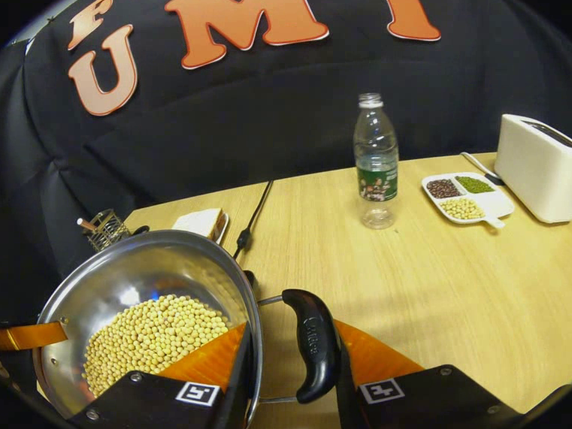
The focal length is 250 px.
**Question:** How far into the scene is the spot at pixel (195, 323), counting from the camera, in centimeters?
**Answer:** It's roughly 18.4 centimeters from the lens.

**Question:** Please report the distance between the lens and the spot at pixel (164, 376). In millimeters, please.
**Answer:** Close to 59 millimeters.

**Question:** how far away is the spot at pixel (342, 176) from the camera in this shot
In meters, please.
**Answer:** Close to 0.527 meters.

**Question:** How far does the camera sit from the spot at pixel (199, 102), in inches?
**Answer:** I'd say 19.1 inches.

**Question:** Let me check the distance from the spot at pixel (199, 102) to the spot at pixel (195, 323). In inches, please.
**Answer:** It comes to 20.6 inches.

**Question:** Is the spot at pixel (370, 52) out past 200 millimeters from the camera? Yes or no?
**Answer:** Yes

